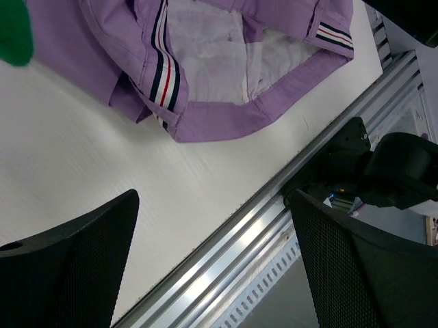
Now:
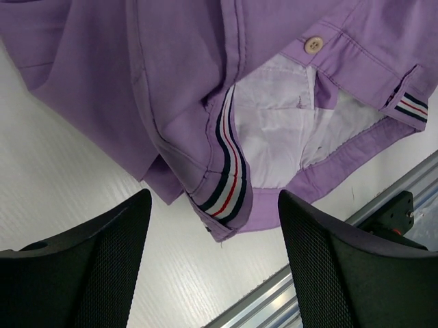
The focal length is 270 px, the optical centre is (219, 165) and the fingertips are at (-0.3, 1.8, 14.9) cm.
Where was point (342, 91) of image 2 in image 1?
[267, 28]
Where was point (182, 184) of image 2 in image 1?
[131, 77]
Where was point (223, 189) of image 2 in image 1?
[160, 76]
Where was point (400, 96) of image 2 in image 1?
[316, 25]
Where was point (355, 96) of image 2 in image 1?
[278, 29]
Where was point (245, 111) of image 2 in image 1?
[182, 43]
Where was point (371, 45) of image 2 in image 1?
out of view
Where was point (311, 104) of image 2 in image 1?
[241, 39]
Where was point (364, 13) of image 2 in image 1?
out of view
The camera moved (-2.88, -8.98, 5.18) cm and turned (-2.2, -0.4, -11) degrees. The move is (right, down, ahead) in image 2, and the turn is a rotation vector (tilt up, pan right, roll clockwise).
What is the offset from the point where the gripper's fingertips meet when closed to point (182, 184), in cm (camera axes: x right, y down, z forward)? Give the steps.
Match in image 1: (131, 77)
Lens distortion: small
Without the rotation = (131, 77) rotated by (2.2, 0.4, 11) degrees = (151, 50)
Parallax in y = 50 - 184 = -134 px
Pixels from centre = 50 - 165 = -115 px
Depth = (focal length * move down - pixels from centre * move ahead) / parallax = (270 * (-8.98) - (-115) * 5.18) / (-134) = (-2424.6 - (-595.7)) / (-134) = -1828.9 / (-134) = 13.6 cm
Right of the camera = (x - centre x) * depth / focal length = (182 - 219) * 13.6 / 270 = -1.9 cm
Down from the camera = (y - centre y) * depth / focal length = (184 - 165) * 13.6 / 270 = 1.0 cm
From the fingertips = (right, down, depth) - fingertips = (-1.9, 1.0, 13.6) - (-0.3, 1.8, 14.9) = (-1.6, -0.8, -1.3) cm
Would closing now pinch that exact spot? maybe
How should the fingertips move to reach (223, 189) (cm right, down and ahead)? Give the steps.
Match in image 1: (160, 76)
Lens distortion: small
Without the rotation = (160, 76) rotated by (2.2, 0.4, 11) degrees = (180, 55)
Parallax in y = 55 - 189 = -134 px
Pixels from centre = 55 - 165 = -110 px
Depth = (focal length * move down - pixels from centre * move ahead) / parallax = (270 * (-8.98) - (-110) * 5.18) / (-134) = (-2424.6 - (-569.8)) / (-134) = -1854.8 / (-134) = 13.8 cm
Right of the camera = (x - centre x) * depth / focal length = (223 - 219) * 13.8 / 270 = 0.2 cm
Down from the camera = (y - centre y) * depth / focal length = (189 - 165) * 13.8 / 270 = 1.2 cm
From the fingertips = (right, down, depth) - fingertips = (0.2, 1.2, 13.8) - (-0.3, 1.8, 14.9) = (0.5, -0.6, -1.1) cm
Would closing now pinch that exact spot? maybe
